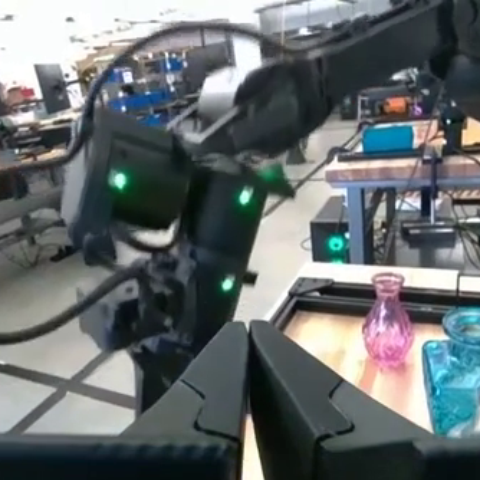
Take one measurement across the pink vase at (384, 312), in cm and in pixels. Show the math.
True span ≈ 11.7 cm
Endpoints: (380, 273), (392, 367)
Span in the image = √((392 - 380)² + (367 - 273)²) = 95 px
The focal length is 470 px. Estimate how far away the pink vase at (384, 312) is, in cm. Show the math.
Distance from the camera = focal length · true span / span in the image = 470 · 11.7 / 95 = 57.9 cm
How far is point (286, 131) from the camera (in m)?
0.291
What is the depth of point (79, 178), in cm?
27.6
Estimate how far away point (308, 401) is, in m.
0.067
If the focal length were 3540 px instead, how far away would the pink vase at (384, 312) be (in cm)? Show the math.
Distance from the camera = focal length · true span / span in the image = 3540 · 11.7 / 95 = 436.0 cm
